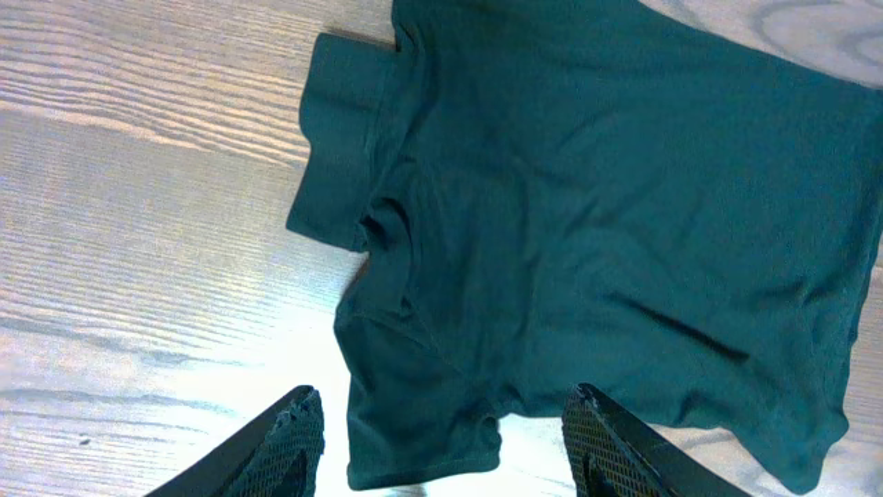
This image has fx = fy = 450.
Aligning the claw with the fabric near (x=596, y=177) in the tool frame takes 15.2 cm right and 6.1 cm down.
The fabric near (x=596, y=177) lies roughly 39.8 cm from the fingertips.
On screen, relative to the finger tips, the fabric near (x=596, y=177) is higher.
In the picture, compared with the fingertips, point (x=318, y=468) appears lower.
